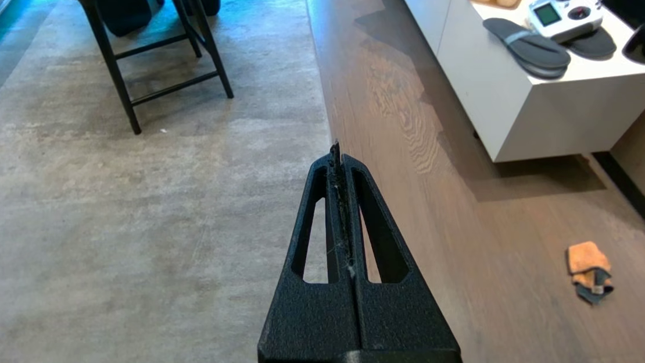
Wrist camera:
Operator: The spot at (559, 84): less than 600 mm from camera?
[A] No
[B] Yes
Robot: [A]
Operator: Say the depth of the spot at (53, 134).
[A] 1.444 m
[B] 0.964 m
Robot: [A]
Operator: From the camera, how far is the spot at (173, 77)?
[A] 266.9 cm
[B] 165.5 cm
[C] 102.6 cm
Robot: [B]
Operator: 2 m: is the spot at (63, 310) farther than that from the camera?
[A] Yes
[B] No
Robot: [B]
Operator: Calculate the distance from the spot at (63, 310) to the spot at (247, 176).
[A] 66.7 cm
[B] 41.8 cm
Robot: [A]
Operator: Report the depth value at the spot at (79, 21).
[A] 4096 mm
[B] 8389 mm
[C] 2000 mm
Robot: [C]
